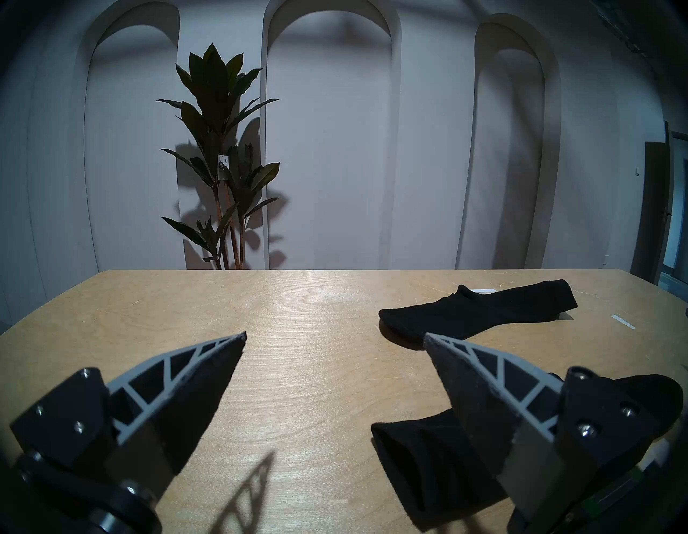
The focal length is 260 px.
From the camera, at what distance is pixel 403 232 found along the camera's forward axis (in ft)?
5.54

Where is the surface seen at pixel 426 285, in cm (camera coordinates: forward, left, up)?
(41.6, -14.2, -3.2)

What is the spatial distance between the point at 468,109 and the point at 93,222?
2.64 metres

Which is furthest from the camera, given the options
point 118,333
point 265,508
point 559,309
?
point 559,309

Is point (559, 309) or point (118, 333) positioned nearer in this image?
point (118, 333)

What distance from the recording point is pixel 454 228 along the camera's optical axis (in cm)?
172.5

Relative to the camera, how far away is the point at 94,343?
23.0 centimetres

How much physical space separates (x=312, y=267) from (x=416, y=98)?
127.5cm

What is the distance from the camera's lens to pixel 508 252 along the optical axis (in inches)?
80.07

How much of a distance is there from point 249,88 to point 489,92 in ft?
5.35

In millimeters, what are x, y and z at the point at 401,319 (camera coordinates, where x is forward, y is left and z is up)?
(276, -66, -58)

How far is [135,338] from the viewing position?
24.7cm

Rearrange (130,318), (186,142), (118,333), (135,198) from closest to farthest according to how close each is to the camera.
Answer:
(118,333)
(130,318)
(186,142)
(135,198)

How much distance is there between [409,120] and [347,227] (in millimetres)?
770

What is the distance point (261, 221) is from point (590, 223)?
2577 millimetres

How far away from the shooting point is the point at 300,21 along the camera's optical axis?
1.40 m

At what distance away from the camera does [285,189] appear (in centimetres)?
170.8

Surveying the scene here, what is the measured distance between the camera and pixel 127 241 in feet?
5.40

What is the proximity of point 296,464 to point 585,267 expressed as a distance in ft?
9.25

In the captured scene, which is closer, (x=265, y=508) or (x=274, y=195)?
(x=265, y=508)

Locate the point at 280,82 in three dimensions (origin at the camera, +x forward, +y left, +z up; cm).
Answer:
(151.1, 36.7, 113.7)

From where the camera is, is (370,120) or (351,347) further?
(370,120)

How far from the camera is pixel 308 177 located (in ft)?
5.58
